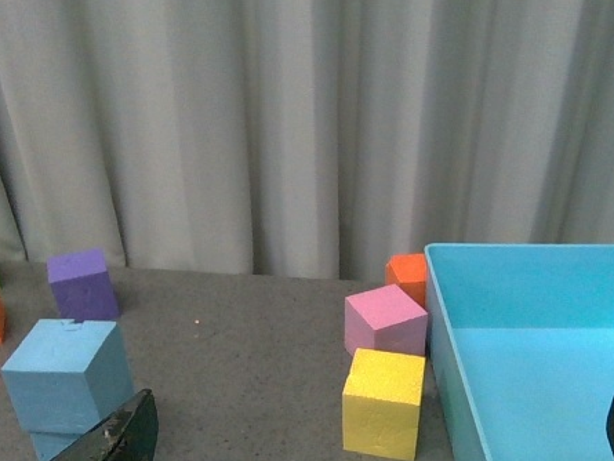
Prompt: What is the separation between the fingertips and the block at pixel (x=382, y=395)? Report lengths in metres.
Response: about 0.328 m

